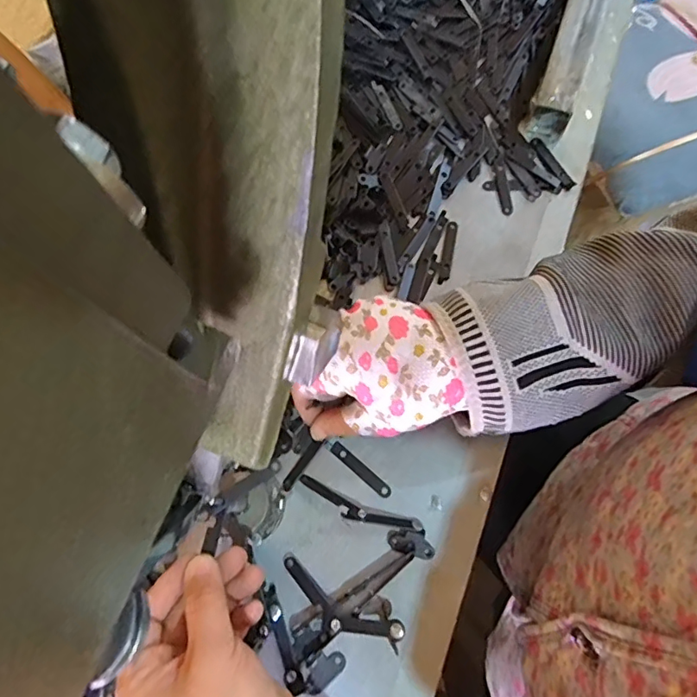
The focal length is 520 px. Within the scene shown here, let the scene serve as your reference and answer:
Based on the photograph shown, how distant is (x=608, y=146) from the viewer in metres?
0.729

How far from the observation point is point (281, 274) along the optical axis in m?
0.146

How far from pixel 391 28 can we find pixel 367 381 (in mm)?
352

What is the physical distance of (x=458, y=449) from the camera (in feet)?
1.185

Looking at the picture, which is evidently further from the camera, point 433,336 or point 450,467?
point 450,467

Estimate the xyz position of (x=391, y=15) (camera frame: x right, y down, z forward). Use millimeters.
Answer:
(39, -302, 467)

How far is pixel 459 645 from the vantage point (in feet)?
1.923

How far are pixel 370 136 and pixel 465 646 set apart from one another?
0.538m

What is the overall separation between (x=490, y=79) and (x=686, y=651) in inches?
16.90

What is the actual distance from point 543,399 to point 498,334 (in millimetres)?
48

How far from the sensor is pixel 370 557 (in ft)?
1.117

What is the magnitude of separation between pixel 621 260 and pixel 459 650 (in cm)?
47.1

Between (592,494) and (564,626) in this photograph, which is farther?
(592,494)

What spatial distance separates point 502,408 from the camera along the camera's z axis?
0.294 meters

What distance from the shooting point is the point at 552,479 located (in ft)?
1.500

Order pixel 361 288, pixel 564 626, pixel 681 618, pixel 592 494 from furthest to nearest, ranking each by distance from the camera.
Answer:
1. pixel 361 288
2. pixel 592 494
3. pixel 564 626
4. pixel 681 618

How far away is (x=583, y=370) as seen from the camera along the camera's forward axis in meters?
0.298

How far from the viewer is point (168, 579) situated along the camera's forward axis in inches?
11.58

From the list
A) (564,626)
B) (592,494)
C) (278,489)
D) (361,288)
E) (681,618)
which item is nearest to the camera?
(681,618)

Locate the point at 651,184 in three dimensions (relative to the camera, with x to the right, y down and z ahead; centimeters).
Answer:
(42.5, -23.0, 72.9)

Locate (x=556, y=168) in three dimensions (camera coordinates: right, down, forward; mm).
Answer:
(167, -144, 416)

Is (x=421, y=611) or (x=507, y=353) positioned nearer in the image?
(x=507, y=353)

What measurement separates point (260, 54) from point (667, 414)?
0.296 metres
